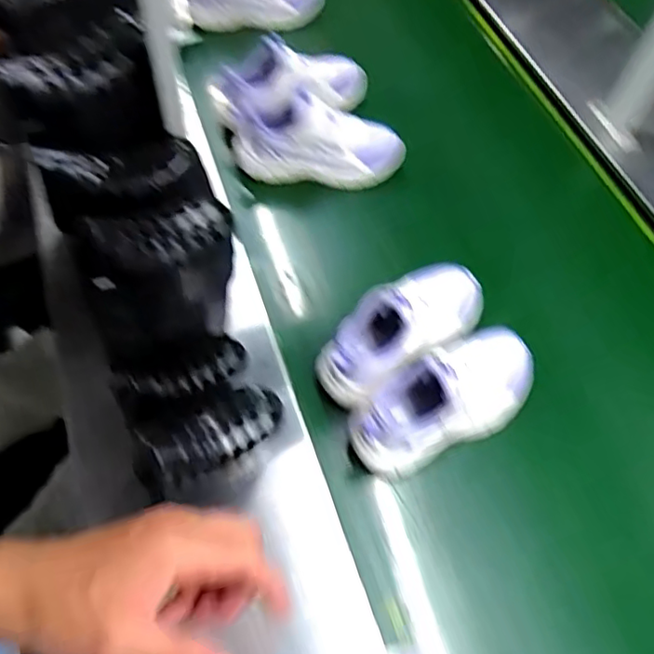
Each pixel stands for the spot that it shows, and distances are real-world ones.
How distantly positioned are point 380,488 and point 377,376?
13.2cm

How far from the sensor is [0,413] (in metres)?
1.104

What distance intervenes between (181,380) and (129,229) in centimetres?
16.3

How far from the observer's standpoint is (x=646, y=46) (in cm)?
79.4

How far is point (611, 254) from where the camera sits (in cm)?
103.4

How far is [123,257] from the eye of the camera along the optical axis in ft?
1.639

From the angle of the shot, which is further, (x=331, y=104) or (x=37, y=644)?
(x=331, y=104)

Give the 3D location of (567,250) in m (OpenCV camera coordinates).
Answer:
(0.427, -0.138, 1.061)

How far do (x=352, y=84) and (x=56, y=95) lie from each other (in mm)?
383

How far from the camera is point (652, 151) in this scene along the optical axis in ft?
2.965

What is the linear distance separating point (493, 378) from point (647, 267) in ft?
1.691

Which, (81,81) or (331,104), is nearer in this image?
(81,81)

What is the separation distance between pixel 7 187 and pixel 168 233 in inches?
26.02

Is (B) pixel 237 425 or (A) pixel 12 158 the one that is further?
(A) pixel 12 158

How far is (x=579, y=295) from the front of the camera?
3.556 ft

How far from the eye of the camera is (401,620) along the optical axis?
585mm

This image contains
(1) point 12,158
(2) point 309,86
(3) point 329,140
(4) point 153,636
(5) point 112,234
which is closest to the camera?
(4) point 153,636

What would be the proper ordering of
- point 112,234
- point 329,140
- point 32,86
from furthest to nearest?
1. point 329,140
2. point 32,86
3. point 112,234

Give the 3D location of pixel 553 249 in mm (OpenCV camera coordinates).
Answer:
(405, -140, 1064)

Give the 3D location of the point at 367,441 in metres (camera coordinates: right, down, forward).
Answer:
(0.044, 0.120, 0.661)

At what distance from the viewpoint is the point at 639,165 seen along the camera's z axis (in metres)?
0.912

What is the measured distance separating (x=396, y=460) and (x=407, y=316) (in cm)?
15.6

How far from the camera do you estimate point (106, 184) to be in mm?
549
